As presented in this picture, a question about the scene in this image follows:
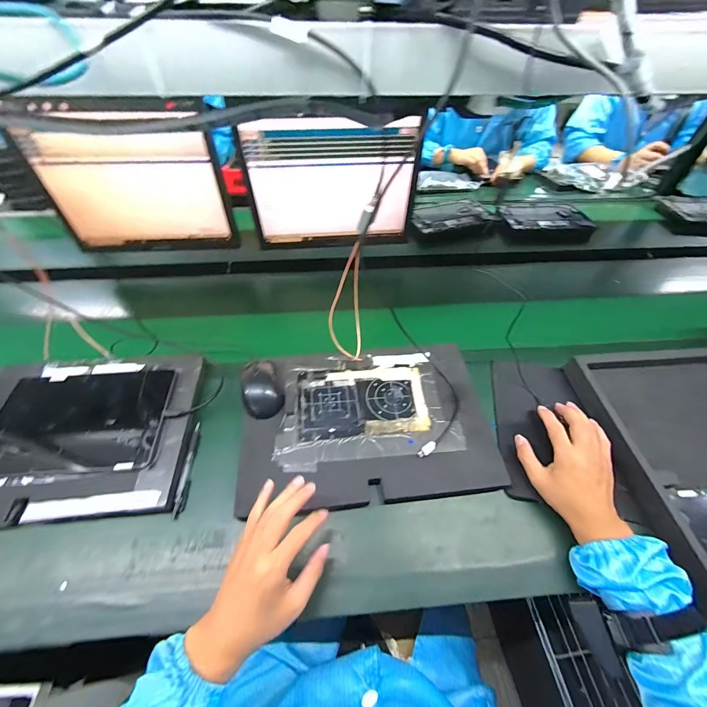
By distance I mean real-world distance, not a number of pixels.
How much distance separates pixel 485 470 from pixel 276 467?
0.985 ft

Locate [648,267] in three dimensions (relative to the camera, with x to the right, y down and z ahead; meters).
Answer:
(1.029, -0.300, 1.114)

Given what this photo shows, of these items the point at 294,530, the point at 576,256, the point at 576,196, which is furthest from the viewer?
the point at 576,196

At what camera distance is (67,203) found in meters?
0.663

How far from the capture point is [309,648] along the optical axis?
1.504ft

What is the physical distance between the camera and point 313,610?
1.287ft

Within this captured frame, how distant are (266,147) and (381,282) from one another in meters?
0.426

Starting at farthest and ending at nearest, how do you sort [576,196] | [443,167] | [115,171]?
[443,167] → [576,196] → [115,171]

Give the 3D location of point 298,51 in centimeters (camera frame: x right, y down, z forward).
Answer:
(-4.9, -26.9, 28.4)

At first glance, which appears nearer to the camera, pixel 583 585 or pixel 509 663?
pixel 583 585

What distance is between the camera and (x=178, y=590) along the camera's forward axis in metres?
0.383

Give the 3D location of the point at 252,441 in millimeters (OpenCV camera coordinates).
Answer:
(-152, 132, 479)

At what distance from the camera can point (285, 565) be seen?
328 mm

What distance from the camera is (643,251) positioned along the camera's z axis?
842mm

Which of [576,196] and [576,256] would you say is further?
[576,196]

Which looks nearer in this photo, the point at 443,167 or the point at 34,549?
the point at 34,549

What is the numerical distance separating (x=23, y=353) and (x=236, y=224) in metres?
0.563

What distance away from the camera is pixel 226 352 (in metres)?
0.690

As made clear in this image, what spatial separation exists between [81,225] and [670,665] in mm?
1149

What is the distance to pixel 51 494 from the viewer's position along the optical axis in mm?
422

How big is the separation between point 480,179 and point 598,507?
3.552 ft

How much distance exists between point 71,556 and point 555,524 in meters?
0.634

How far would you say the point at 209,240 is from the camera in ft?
2.518
